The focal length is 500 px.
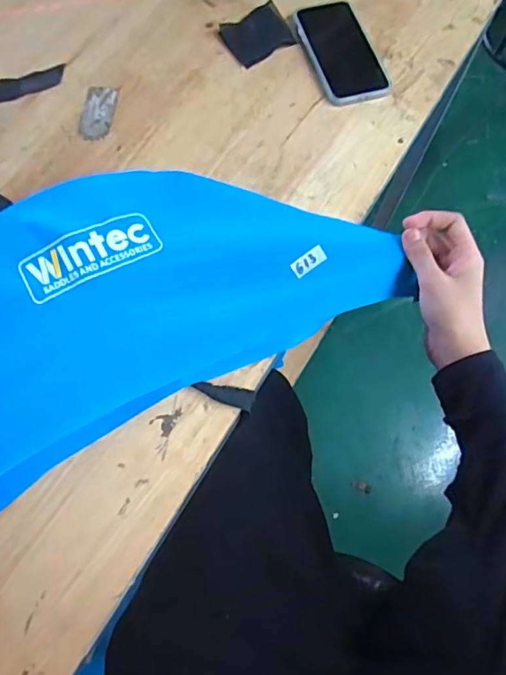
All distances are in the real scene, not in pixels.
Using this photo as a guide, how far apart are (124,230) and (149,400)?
6.24 inches

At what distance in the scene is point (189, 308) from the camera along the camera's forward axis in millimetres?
463

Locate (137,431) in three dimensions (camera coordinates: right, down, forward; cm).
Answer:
(-9.8, 8.0, 42.4)

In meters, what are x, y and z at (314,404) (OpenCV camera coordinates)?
(0.151, 0.165, 1.240)

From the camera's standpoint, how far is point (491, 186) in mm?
1535

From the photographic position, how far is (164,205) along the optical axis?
1.552 ft

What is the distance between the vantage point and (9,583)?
0.375 meters

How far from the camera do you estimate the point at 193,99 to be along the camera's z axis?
55.6 cm

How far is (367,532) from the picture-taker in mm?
1144

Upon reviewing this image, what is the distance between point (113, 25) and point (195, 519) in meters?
0.558

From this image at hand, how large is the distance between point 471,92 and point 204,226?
5.357 feet

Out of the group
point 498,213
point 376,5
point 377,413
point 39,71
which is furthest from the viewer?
point 498,213

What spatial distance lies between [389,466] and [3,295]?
3.285ft

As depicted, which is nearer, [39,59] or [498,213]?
[39,59]

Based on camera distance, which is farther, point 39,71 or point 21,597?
point 39,71

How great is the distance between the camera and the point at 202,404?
1.420 feet

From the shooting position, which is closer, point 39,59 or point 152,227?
point 152,227

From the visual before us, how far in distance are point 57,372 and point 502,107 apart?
1.803 metres

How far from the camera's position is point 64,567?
383 millimetres

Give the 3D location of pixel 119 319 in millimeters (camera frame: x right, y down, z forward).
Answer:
(-122, -17, 456)

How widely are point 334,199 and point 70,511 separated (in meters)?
0.381

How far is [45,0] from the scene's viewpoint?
59.5 centimetres

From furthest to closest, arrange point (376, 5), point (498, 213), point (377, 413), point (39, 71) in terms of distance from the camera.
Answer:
point (498, 213), point (377, 413), point (376, 5), point (39, 71)
